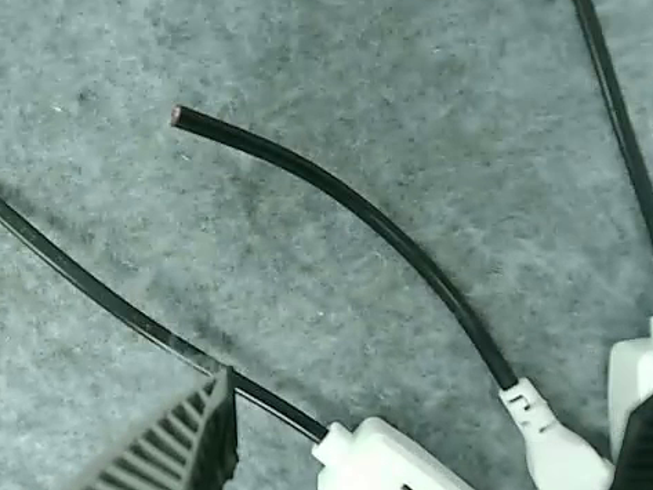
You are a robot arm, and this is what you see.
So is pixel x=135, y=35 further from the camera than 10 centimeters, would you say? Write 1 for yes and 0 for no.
1
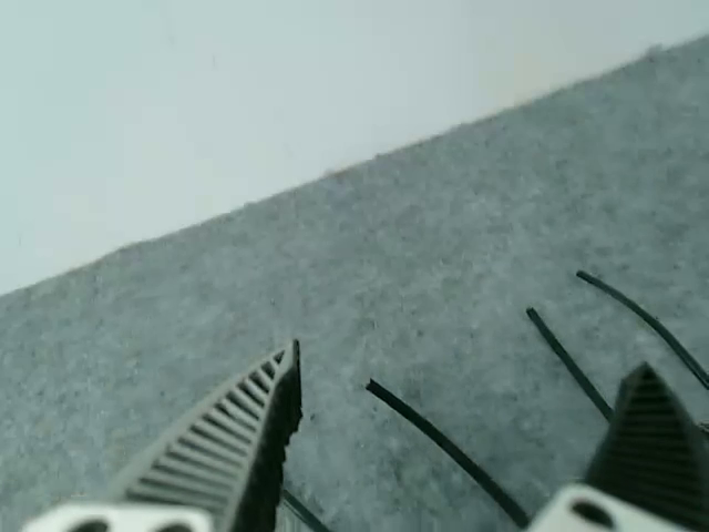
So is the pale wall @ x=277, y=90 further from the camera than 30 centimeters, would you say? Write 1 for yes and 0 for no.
1
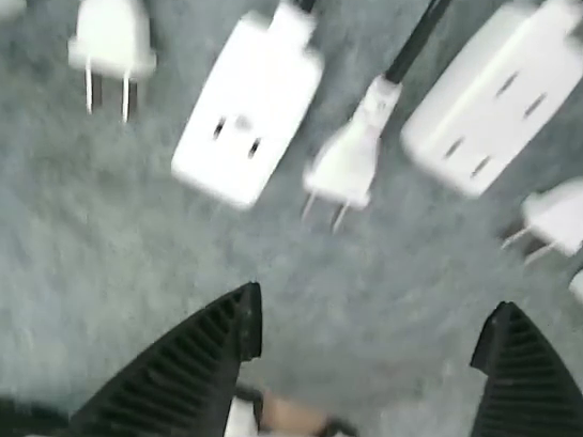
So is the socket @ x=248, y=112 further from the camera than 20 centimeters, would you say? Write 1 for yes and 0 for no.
0
